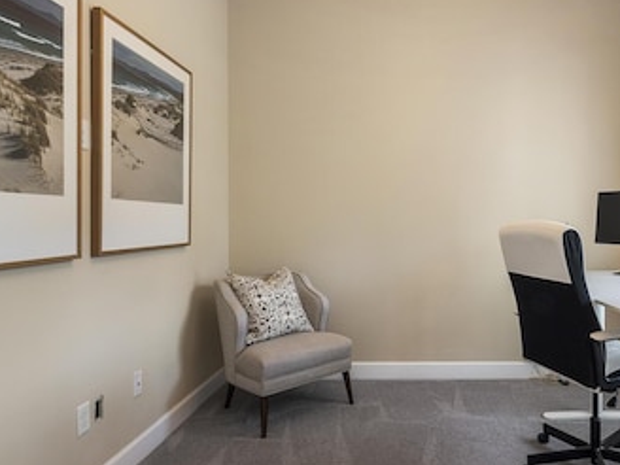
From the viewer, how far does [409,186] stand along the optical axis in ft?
10.9

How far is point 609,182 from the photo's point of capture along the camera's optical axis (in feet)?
9.96

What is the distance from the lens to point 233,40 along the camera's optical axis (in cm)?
352

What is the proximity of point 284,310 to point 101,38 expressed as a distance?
5.51 feet

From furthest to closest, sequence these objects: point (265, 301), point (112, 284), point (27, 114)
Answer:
point (265, 301) → point (112, 284) → point (27, 114)

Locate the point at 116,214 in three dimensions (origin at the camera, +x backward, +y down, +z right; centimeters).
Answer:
(-226, -8, -77)

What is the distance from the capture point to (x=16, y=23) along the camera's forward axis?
1.72 meters

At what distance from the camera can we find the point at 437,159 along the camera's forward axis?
3.27m

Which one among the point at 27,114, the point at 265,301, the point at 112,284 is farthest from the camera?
the point at 265,301

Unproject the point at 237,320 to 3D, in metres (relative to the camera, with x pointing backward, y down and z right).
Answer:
(-2.81, 0.48, -0.36)

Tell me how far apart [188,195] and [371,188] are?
1183 mm

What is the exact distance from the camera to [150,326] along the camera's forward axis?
101 inches

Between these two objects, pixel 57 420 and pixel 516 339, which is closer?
pixel 57 420

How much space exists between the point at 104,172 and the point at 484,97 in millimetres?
2365

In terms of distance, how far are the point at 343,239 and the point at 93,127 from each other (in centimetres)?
174

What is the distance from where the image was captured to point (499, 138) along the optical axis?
125 inches

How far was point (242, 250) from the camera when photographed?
140 inches

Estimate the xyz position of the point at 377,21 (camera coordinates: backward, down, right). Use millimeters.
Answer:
(-3308, -1450, 489)

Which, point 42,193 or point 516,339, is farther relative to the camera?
point 516,339

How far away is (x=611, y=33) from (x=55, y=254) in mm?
3453

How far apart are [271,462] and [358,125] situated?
2.13 meters

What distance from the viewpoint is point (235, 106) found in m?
3.54

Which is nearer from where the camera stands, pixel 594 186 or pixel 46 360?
pixel 46 360
